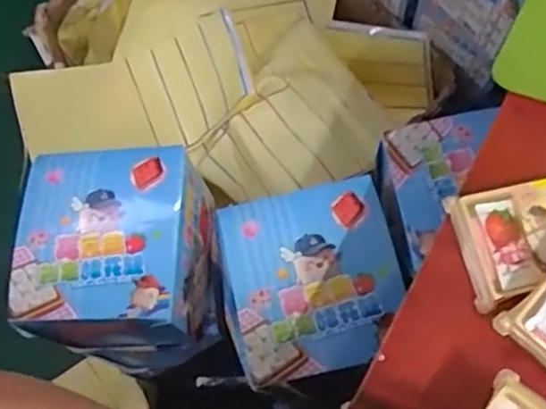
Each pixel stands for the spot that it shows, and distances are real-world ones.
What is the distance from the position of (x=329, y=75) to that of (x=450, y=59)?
0.581 ft

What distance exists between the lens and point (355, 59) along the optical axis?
3.303 feet

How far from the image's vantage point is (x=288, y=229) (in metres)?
0.589

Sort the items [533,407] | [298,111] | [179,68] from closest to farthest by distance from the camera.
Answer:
[533,407], [298,111], [179,68]

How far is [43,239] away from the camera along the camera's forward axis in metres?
0.595

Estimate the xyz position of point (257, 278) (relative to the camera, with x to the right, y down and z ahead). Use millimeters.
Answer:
(-13, 64, 578)

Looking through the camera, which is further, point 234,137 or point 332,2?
point 332,2

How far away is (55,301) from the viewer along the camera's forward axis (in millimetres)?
575

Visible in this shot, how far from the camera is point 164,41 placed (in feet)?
3.249

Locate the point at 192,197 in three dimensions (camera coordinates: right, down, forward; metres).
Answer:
(-0.076, -0.006, 0.636)

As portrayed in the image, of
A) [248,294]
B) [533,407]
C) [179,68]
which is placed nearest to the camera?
[533,407]

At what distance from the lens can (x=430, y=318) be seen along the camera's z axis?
1.377 ft

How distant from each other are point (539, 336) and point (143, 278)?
12.65 inches

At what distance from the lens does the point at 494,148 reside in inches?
17.85

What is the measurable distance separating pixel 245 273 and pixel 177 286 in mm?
59

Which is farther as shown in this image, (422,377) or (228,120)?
(228,120)

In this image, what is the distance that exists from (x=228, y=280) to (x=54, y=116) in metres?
0.559

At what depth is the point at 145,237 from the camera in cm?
58.7

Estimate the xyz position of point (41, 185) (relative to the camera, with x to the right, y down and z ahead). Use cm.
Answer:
(-21.4, -1.8, 61.9)

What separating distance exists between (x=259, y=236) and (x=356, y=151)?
297mm

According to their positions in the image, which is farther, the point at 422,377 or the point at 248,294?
the point at 248,294

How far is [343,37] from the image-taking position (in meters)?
1.027

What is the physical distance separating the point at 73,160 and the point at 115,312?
0.157 meters
